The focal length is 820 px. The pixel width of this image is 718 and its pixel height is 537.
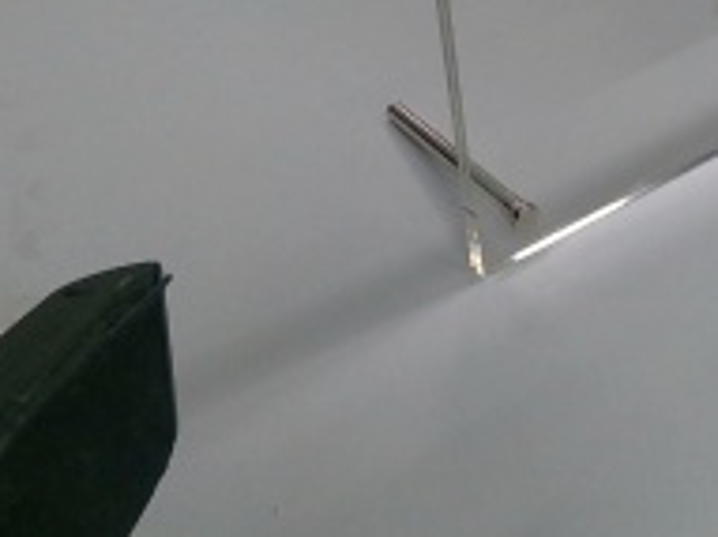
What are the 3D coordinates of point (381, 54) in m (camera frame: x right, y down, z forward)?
(0.008, -0.074, 0.279)

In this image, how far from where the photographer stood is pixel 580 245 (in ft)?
0.715

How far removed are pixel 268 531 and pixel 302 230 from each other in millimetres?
86

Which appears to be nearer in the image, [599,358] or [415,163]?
[599,358]

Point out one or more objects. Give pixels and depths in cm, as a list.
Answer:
- small metal pin [452, 155]: 23.8 cm
- white worktop [1, 182]: 25.4 cm

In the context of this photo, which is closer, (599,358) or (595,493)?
(595,493)

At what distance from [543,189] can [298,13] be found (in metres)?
0.122

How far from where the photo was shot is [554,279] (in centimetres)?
21.2

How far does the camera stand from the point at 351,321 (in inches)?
8.25

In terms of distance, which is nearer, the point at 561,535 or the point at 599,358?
the point at 561,535

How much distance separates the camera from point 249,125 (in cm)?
26.1

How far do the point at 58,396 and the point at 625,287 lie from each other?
16.6cm

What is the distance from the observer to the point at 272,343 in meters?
0.207

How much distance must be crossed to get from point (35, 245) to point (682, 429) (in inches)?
7.04

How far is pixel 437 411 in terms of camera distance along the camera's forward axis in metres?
0.191

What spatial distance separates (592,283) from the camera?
21.0cm

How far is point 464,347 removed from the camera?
201 millimetres

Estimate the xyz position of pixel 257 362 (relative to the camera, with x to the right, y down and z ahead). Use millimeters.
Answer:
(-25, 23, 204)
